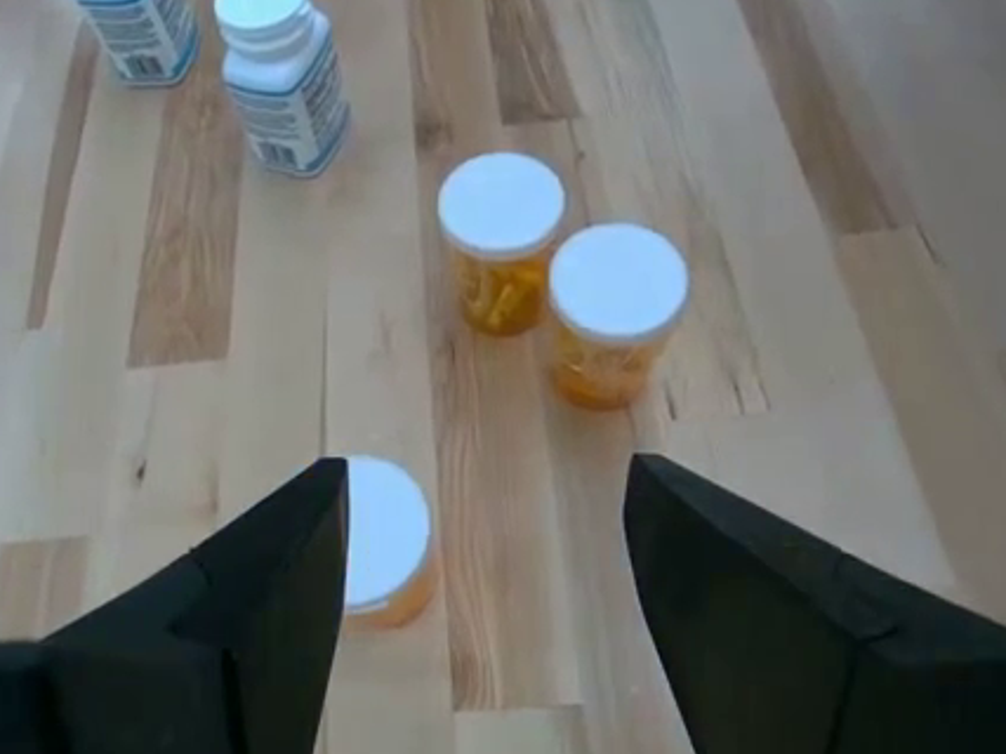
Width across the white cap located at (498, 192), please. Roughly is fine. Approx. 2 inches
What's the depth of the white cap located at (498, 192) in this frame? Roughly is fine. Approx. 11 inches
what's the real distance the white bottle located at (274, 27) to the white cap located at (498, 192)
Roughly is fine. Approx. 5 inches
